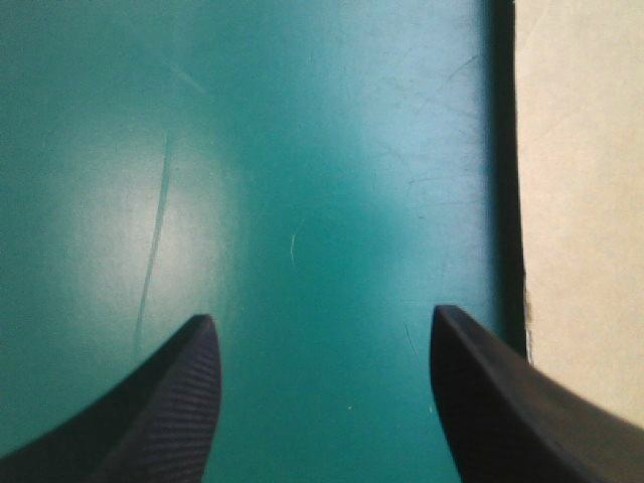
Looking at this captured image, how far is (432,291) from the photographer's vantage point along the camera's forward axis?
0.25m

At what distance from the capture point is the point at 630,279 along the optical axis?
244mm

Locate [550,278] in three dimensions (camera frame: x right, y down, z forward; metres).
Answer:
(0.115, 0.030, 0.247)

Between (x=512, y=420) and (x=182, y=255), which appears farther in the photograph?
(x=182, y=255)

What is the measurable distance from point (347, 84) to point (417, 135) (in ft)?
0.14

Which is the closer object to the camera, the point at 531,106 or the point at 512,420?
the point at 512,420

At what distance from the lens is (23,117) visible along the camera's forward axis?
0.855 feet

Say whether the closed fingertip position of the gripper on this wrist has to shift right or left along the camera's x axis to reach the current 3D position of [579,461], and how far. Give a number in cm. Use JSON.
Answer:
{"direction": "right", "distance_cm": 3.0}

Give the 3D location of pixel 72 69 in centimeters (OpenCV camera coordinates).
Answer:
(-12.4, -7.5, 25.5)

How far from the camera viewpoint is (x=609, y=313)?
0.25 metres

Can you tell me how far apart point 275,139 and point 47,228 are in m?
0.13

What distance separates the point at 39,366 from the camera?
0.903 feet

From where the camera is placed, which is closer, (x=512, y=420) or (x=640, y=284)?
(x=512, y=420)

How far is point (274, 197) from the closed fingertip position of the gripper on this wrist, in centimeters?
14.3

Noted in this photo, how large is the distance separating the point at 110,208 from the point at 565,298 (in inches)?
9.26

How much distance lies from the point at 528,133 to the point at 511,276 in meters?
0.07

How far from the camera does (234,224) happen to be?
10.15 inches

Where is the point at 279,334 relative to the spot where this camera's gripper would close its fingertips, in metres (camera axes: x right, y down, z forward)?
(-0.022, 0.031, 0.143)

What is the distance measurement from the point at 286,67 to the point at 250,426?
189mm

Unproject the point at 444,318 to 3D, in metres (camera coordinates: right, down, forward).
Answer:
(0.027, 0.022, 0.108)

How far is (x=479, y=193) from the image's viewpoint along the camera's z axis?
246 millimetres

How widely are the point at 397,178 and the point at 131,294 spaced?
0.502 ft

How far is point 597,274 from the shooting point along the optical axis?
9.63 inches

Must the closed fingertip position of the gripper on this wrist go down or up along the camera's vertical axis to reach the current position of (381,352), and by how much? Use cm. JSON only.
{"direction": "down", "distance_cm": 3.9}

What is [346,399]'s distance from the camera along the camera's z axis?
0.865ft
